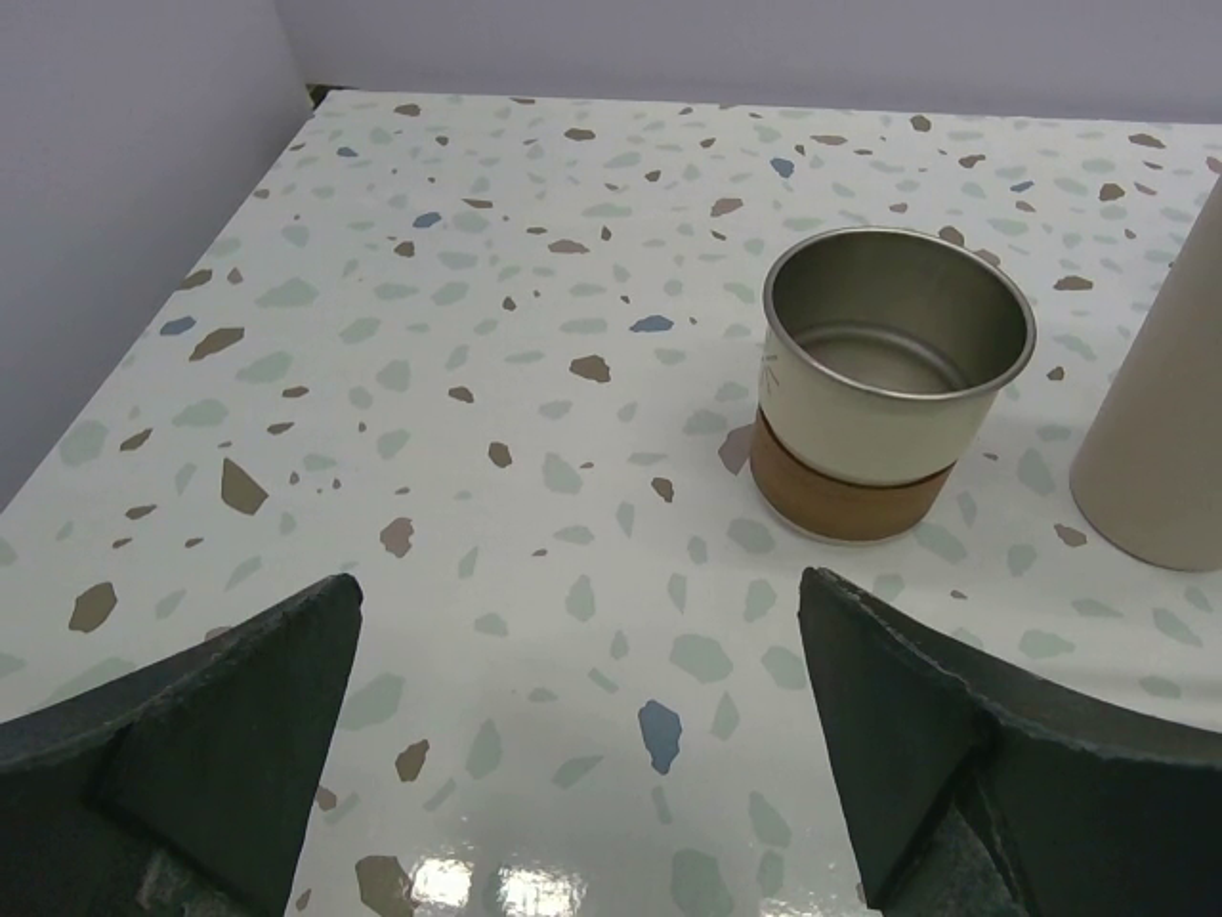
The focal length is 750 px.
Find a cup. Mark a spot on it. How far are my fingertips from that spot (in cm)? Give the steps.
Where the fingertips would meet: at (582, 587), depth ≈ 14.8 cm
Cup: at (898, 339), depth ≈ 26.5 cm
Forward = object depth − fingertip depth = 26.5 − 14.8 = 11.7 cm
Right of the fingertips ≈ 10.6 cm
Down from the fingertips ≈ -6.9 cm
Total distance = √(forward² + right² + down²) = √(11.7² + 10.6² + (-6.9)²) = 17.2 cm
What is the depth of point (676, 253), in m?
0.369
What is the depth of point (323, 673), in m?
0.129
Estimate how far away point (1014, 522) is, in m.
0.266
